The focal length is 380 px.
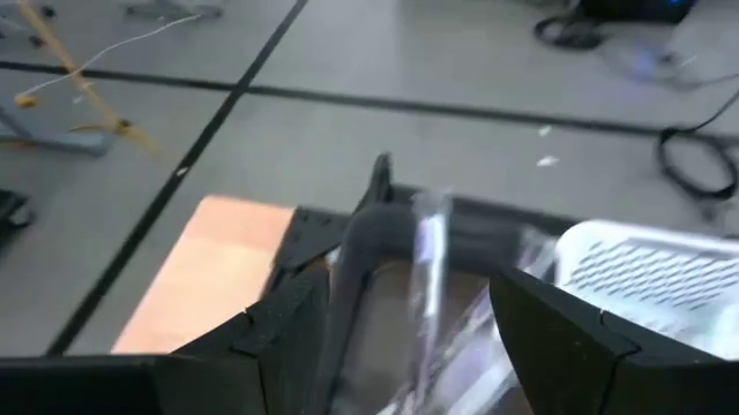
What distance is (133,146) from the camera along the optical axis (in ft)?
5.609

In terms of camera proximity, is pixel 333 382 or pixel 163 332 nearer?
pixel 333 382

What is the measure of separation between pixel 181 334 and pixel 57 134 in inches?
79.03

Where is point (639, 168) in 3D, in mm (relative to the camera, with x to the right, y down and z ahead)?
(996, -159, 1384)

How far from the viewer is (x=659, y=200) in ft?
4.269

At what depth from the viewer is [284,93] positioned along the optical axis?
6.005 ft

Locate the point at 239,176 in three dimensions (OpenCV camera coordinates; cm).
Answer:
(-55.1, -14.2, 154.6)

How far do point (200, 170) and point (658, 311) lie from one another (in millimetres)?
1638

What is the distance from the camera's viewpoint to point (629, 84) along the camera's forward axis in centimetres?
164.8

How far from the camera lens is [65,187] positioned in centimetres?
160.2

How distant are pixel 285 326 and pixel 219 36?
2529mm

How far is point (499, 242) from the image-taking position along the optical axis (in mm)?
243

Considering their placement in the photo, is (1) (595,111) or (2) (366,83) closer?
(1) (595,111)

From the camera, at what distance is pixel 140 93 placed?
6.366ft

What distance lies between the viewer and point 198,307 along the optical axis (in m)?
0.318

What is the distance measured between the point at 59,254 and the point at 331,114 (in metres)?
1.210

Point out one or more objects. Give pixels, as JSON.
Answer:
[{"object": "clear-wrapped toothbrush", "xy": [427, 277]}]

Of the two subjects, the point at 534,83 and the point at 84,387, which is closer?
the point at 84,387
